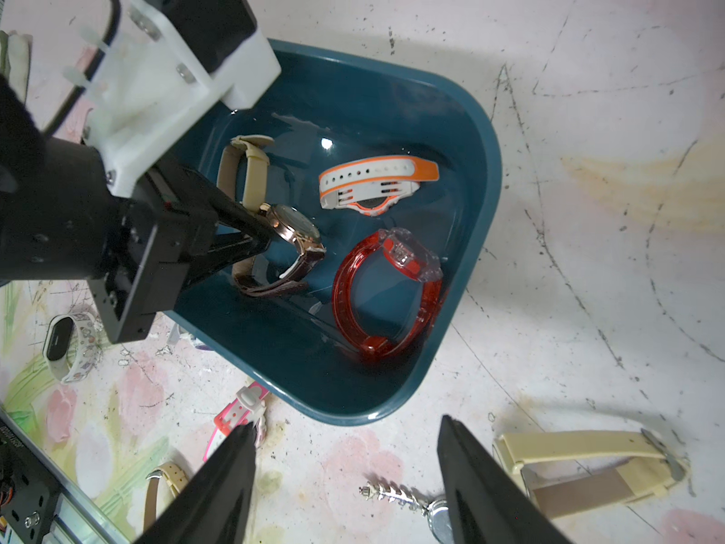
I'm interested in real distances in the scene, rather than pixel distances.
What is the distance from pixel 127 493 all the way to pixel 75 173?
12.10 inches

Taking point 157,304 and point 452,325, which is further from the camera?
point 452,325

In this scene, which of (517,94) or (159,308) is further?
(517,94)

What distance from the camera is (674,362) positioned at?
0.538ft

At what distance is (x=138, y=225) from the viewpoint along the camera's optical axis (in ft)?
0.393

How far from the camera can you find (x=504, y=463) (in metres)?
0.159

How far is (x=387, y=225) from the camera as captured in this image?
20.7 centimetres

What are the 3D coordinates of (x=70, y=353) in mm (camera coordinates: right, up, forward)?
(-318, -83, 313)

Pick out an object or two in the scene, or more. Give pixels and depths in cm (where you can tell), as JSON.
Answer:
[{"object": "pink-strapped watch", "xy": [242, 409], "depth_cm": 20.7}, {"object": "storage box", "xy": [478, 155]}, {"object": "mat", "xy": [619, 235], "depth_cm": 17.2}, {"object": "cream buckled watch", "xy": [586, 467], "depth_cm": 17.4}]

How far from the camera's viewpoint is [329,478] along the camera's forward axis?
0.715ft

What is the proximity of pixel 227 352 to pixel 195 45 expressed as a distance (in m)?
0.132

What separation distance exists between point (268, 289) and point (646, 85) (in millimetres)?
244

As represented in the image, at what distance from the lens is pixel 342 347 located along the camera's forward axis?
0.679 ft

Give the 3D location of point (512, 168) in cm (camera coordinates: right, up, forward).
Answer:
(8.9, 5.8, 18.9)

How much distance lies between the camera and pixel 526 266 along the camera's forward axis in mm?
185

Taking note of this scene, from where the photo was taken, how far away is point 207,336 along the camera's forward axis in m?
0.168

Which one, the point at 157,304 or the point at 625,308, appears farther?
the point at 625,308

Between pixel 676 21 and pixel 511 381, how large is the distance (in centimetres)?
19.7
